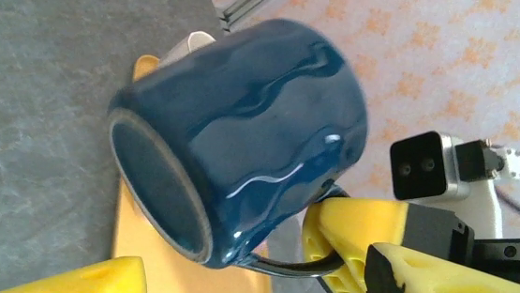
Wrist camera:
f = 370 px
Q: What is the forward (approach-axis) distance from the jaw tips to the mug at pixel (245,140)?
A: Around 0.039 metres.
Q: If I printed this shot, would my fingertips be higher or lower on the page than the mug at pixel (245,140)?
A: Lower.
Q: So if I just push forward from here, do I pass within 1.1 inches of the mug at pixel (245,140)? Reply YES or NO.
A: YES.
